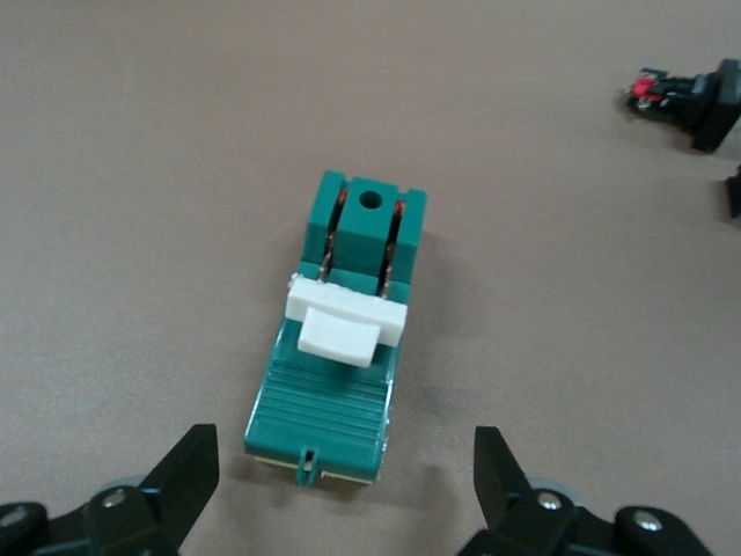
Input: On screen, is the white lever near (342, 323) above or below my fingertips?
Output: above
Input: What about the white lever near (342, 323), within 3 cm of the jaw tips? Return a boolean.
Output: false
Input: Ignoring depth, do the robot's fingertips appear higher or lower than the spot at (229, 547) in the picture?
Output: higher
